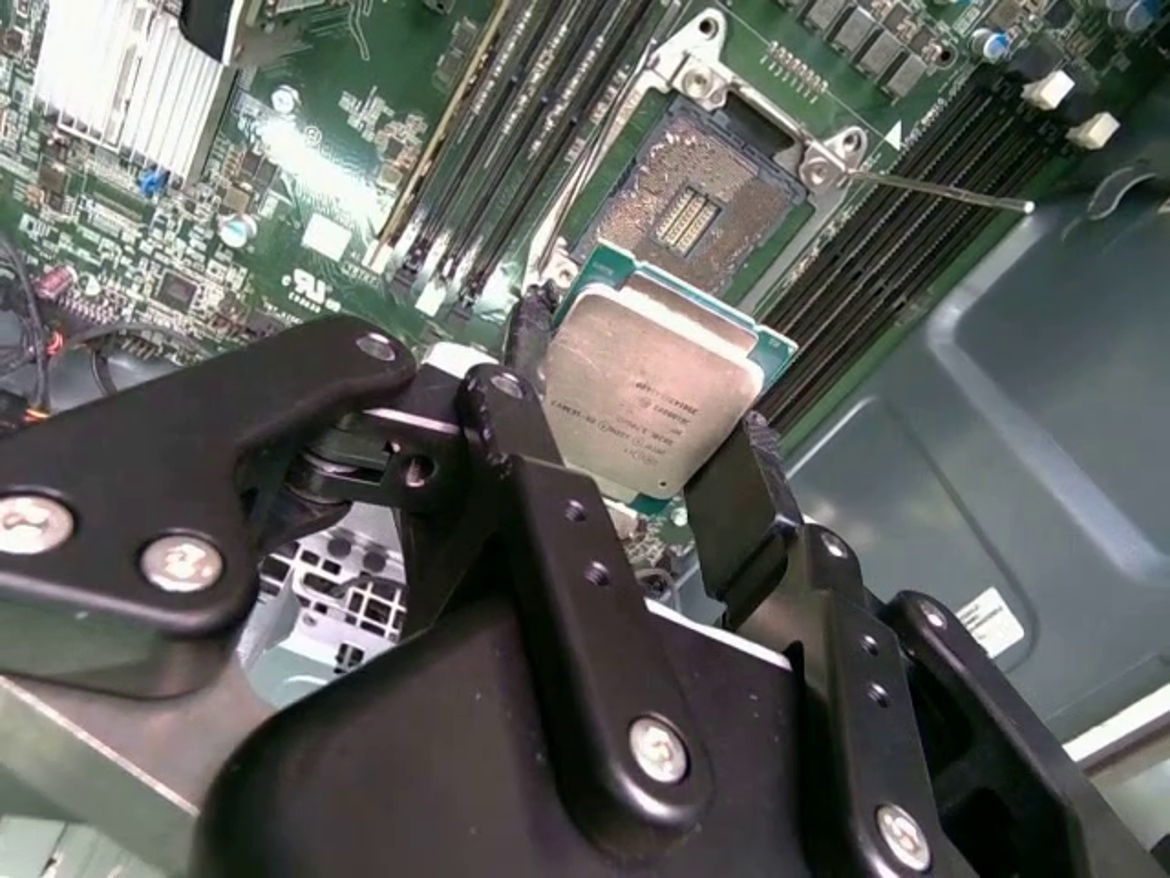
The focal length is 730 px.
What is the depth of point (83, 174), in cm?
22.3
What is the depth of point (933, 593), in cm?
19.8
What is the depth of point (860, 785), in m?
0.071
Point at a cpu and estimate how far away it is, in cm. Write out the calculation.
Position in the image: (653, 388)
Edge pixels: (552, 332), (731, 428)
Size in pixels = √((731 - 552)² + (428 - 332)²) = 203 px
Physical size ≈ 4.2 cm
Depth = focal length × physical size / size in pixels = 730 × 4.2 / 203 = 15.1 cm
